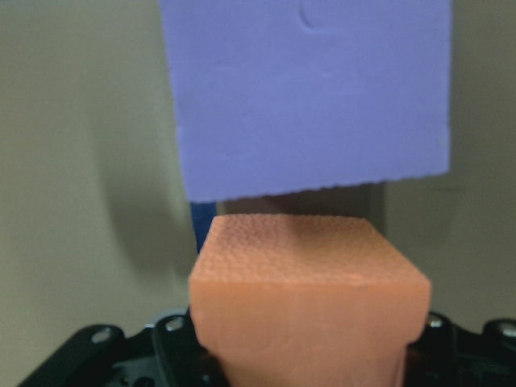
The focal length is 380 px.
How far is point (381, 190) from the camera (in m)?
0.15
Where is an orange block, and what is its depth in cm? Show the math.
Location: (309, 301)
Edges: (191, 300), (429, 300)
Size in pixels = 429 - 191 = 238 px
True size ≈ 6.1 cm
Distance from the camera = focal length · true size / size in pixels = 380 · 6.1 / 238 = 9.7 cm
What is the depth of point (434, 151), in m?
0.08
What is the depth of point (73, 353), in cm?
9.4
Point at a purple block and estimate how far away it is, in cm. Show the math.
Location: (301, 94)
Edges: (174, 100), (447, 100)
Size in pixels = 447 - 174 = 273 px
True size ≈ 5.8 cm
Distance from the camera = focal length · true size / size in pixels = 380 · 5.8 / 273 = 8.1 cm
